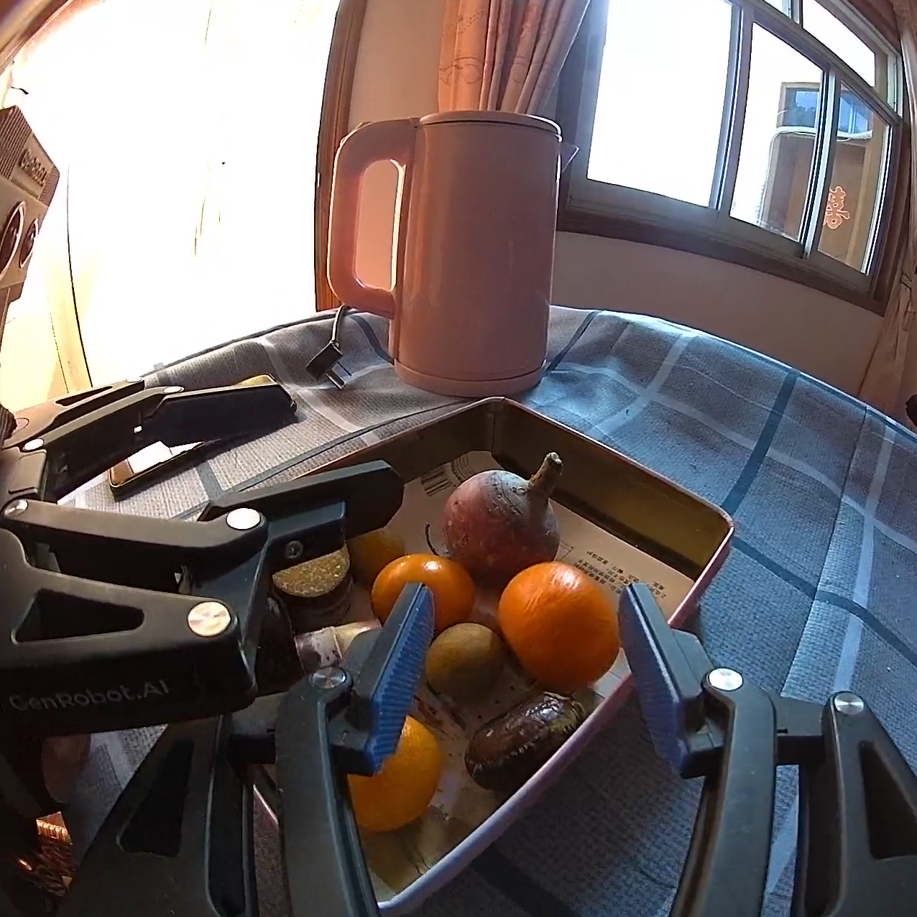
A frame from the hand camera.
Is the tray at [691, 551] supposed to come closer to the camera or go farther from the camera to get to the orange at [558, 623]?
Closer.
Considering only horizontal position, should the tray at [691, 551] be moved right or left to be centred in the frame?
Left.
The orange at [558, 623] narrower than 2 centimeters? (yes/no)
No.
